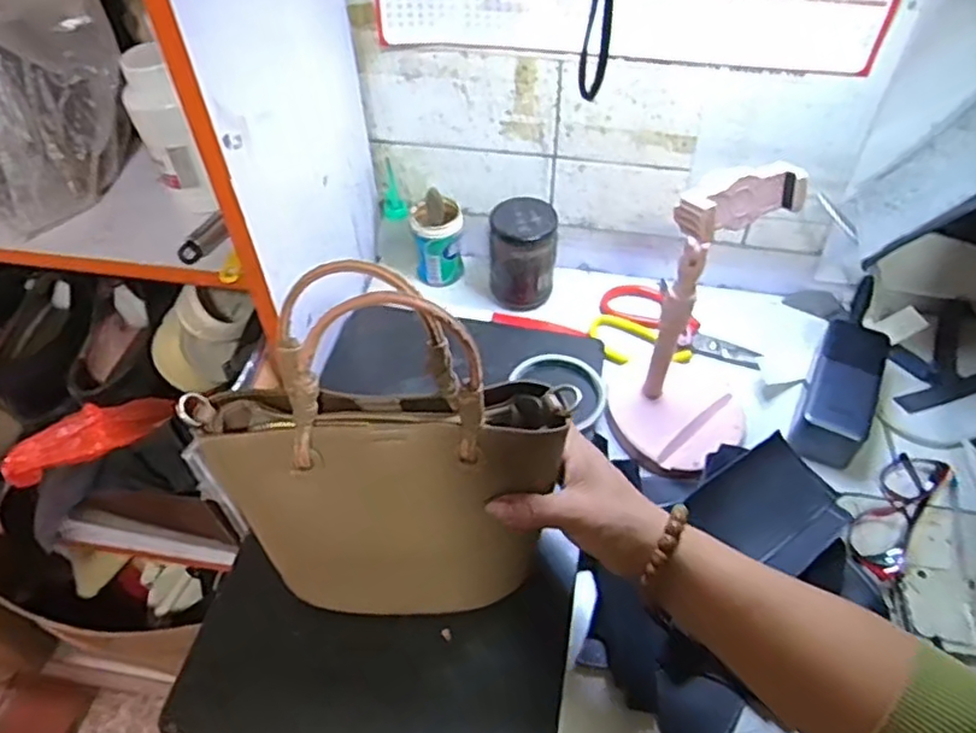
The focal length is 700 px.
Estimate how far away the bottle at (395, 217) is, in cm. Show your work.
Endpoints: (387, 156), (402, 274)
Actual size ≈ 12.7 cm
Size in pixels = √((402 − 387)² + (274 − 156)²) = 119 px
Depth = focal length × actual size / size in pixels = 700 × 12.7 / 119 = 74.7 cm
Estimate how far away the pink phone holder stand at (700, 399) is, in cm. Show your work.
Endpoints: (739, 167), (660, 472)
Actual size ≈ 24.1 cm
Size in pixels = √((739 − 660)² + (472 − 167)²) = 315 px
Depth = focal length × actual size / size in pixels = 700 × 24.1 / 315 = 53.6 cm
